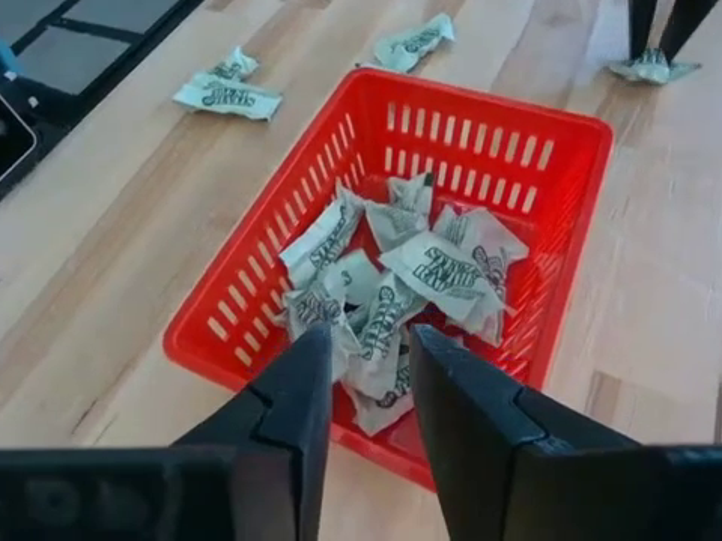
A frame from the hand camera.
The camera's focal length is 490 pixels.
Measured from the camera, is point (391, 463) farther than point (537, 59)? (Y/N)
N
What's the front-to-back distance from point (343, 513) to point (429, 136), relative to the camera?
4.9 cm
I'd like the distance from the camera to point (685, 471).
3.6 cm
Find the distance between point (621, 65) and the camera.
29.0 cm
